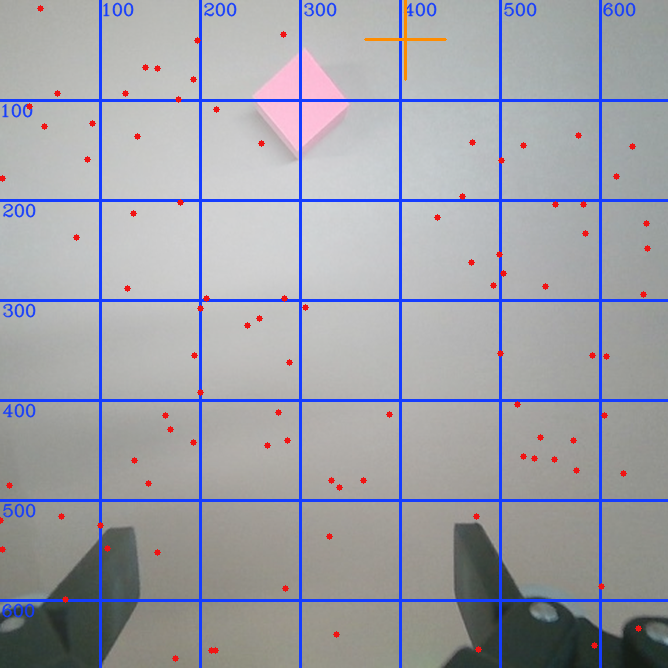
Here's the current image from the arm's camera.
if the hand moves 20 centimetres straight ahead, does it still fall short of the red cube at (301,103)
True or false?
true
